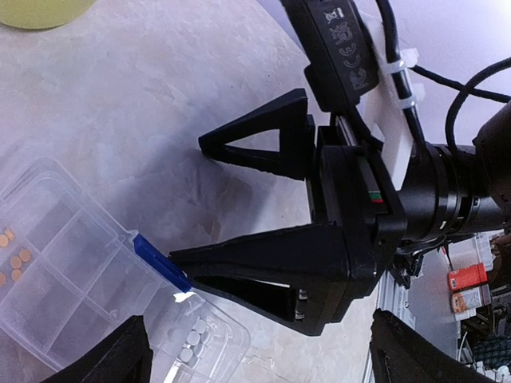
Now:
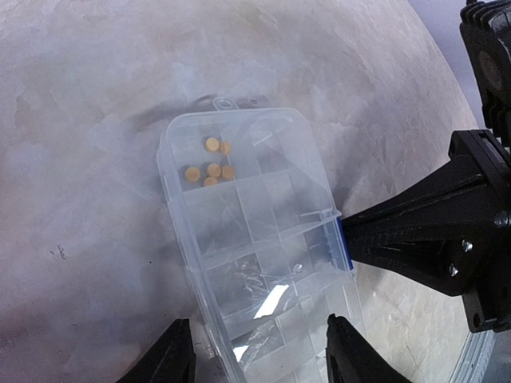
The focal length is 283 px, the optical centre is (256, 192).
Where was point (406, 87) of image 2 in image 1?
[235, 101]
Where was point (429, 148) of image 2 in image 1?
hidden
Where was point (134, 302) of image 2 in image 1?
out of view
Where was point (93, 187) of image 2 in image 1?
out of view
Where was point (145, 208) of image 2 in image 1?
out of view
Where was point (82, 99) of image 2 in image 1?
out of view
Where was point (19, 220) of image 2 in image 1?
out of view
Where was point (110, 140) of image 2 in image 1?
out of view
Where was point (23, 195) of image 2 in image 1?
out of view
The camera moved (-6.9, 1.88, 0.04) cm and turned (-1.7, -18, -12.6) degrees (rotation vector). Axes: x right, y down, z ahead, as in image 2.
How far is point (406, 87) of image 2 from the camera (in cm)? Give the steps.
Match in image 1: (235, 101)
Lens distortion: too large to triangulate
Depth by eye ≈ 23.5 cm
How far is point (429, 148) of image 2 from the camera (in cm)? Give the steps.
Match in image 1: hidden, so can't triangulate
Depth by eye ≈ 23.2 cm
